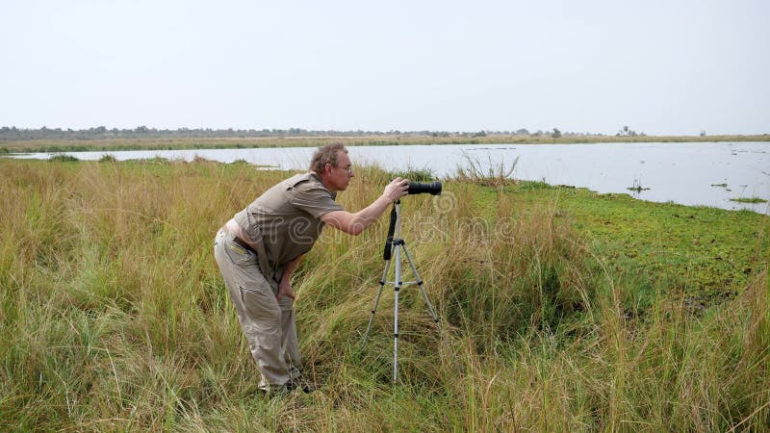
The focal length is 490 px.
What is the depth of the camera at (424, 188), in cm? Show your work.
Edge pixels: (407, 188), (442, 188)
Physical span ≈ 21.5 cm
Apparent span = 442 - 407 = 35 px
Depth = focal length · physical span / apparent span = 490 · 21.5 / 35 = 301.0 cm
